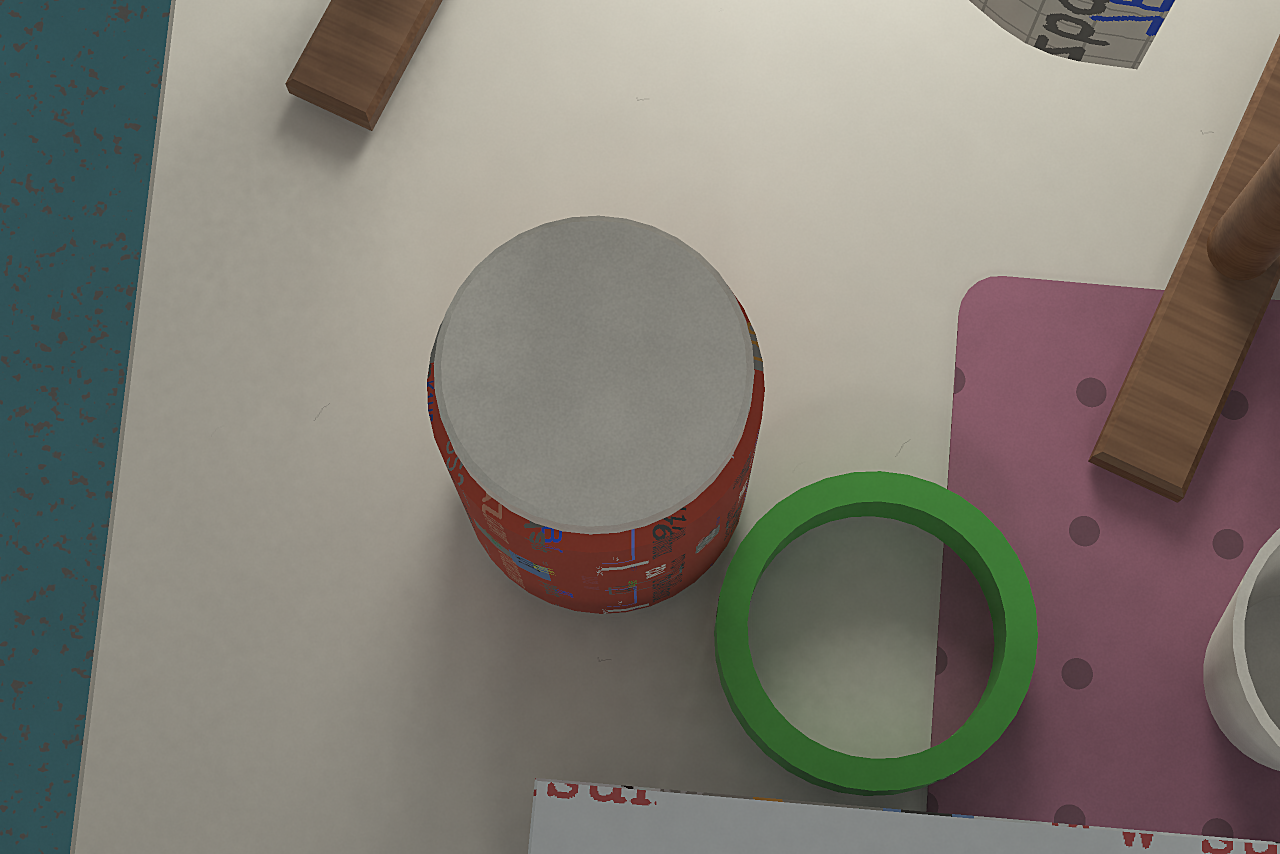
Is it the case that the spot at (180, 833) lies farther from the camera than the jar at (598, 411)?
Yes.
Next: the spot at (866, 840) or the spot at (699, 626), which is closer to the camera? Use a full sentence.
Comparing the spot at (866, 840) with the spot at (699, 626), the nearer to the camera is the spot at (866, 840).
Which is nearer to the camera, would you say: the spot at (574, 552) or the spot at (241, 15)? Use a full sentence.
The spot at (574, 552) and the spot at (241, 15) differ in depth, and the closer of them is the spot at (574, 552).
